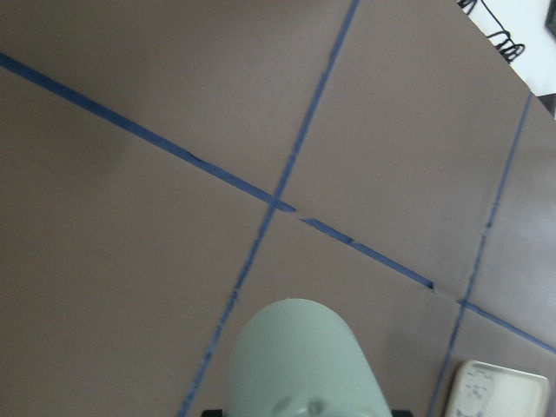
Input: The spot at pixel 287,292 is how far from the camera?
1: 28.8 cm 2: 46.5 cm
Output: 2: 46.5 cm
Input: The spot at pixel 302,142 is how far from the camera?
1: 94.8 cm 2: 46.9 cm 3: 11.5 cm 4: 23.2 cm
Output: 2: 46.9 cm
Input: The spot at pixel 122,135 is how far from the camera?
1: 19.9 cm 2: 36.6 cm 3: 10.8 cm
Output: 2: 36.6 cm
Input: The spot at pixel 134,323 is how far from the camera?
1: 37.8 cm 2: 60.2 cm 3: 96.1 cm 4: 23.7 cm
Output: 1: 37.8 cm
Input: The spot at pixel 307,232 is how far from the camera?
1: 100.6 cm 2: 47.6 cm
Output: 2: 47.6 cm
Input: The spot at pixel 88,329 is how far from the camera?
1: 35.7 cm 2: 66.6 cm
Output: 1: 35.7 cm
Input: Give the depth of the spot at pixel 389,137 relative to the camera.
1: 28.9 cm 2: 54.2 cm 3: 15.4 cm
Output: 2: 54.2 cm
